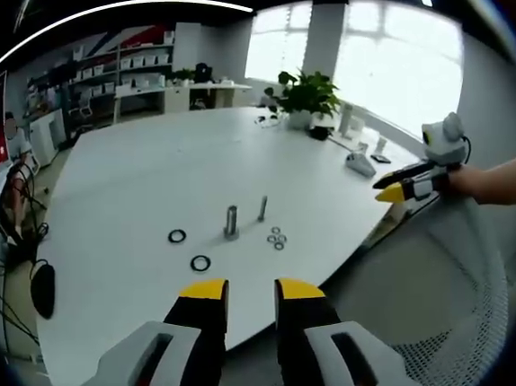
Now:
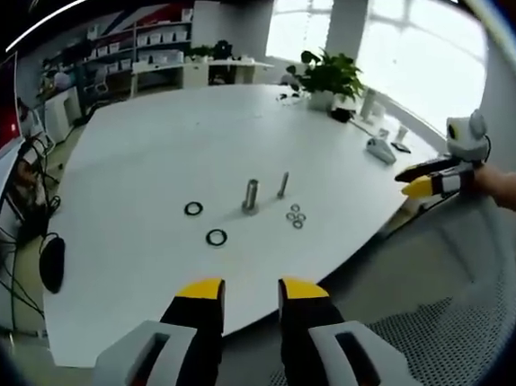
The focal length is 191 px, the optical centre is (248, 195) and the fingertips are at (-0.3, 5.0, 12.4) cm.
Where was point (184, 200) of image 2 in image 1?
[168, 228]
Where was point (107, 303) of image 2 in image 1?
[98, 328]
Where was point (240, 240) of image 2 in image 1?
[223, 264]
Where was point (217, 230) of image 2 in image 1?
[200, 256]
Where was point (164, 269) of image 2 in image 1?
[152, 295]
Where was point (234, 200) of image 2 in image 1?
[215, 226]
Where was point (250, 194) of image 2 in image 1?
[230, 220]
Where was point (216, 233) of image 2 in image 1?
[199, 259]
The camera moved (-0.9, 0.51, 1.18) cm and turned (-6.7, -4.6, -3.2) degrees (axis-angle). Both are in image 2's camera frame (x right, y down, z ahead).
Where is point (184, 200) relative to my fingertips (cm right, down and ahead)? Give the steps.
Same point in image 1: (168, 228)
Lens distortion: small
Corrected for the turn = (168, 228) rotated by (6.7, 4.6, 3.2) degrees = (185, 201)
Disparity in x = 185 - 184 = 1 px, too small to triangulate
Depth ≈ 35.9 cm
Right of the camera ≈ -12.5 cm
Down from the camera ≈ 1.0 cm
From the fingertips = (right, down, depth) - fingertips = (-12.5, 1.0, 35.9) - (-0.3, 5.0, 12.4) = (-12.2, -4.0, 23.5) cm
If I closed now, would that point be between the fingertips? no
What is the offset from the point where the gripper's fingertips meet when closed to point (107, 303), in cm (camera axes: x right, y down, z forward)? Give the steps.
Same point in image 1: (98, 328)
Lens distortion: too large to triangulate
Depth ≈ 19.1 cm
Right of the camera ≈ -21.1 cm
Down from the camera ≈ 16.3 cm
From the fingertips = (right, down, depth) - fingertips = (-21.1, 16.3, 19.1) - (-0.3, 5.0, 12.4) = (-20.8, 11.3, 6.7) cm
If I closed now, would that point be between the fingertips? no
